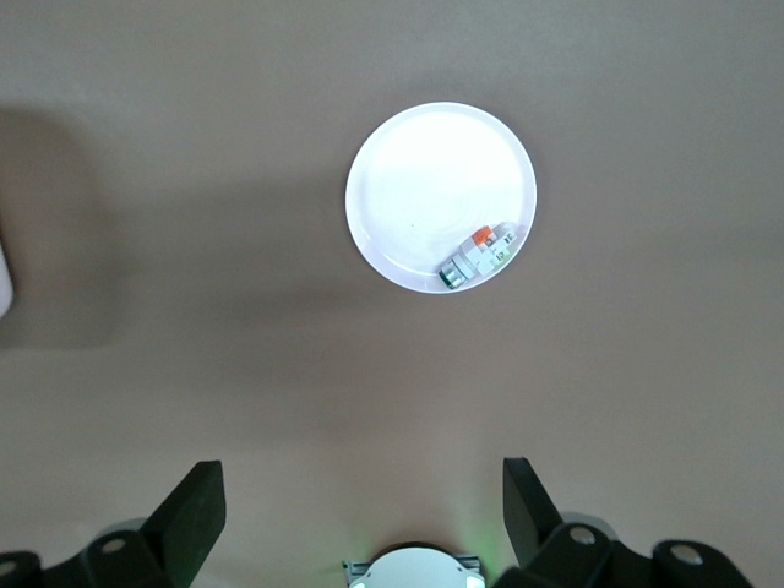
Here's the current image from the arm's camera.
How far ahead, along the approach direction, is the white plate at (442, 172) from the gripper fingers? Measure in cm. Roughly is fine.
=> 32 cm.
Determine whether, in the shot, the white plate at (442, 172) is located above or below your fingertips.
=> Above.
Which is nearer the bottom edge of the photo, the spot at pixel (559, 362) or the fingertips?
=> The fingertips.
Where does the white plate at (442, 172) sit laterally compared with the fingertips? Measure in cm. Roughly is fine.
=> 6 cm right.
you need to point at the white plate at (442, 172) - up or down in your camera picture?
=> Up.
